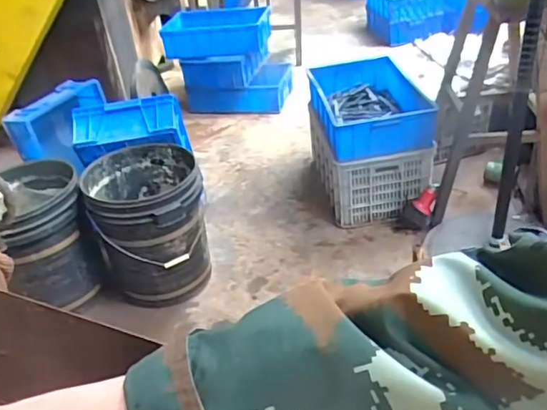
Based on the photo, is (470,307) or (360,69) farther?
(360,69)

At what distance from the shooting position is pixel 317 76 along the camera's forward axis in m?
2.252

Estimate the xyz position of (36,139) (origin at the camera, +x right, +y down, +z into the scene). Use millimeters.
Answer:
(-905, -248, 2080)

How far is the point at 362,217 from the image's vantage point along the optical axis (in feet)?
6.856

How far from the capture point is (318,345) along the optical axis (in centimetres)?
23.0

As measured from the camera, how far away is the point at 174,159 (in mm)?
1946

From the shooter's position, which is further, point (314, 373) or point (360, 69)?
point (360, 69)

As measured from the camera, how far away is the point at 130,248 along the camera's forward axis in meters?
1.703

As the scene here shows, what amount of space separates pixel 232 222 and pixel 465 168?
1012 mm

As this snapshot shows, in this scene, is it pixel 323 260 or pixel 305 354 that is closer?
pixel 305 354

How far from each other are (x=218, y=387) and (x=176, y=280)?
1.628m

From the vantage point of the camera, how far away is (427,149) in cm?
202.7

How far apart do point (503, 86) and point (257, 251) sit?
1330mm

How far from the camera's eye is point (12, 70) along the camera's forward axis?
8.260 ft

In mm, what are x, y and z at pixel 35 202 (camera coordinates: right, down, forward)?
(-893, -11, 2045)

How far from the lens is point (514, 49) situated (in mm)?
2249

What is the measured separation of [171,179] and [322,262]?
24.34 inches

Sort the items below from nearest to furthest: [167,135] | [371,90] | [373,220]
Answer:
[167,135] < [373,220] < [371,90]

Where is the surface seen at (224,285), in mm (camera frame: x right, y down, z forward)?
(-174, 288, 1947)

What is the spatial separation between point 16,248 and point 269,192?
1150 mm

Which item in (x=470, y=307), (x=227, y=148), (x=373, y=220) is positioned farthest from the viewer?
(x=227, y=148)

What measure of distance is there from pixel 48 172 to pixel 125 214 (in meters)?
0.508

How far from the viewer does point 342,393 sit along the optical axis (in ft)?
0.729
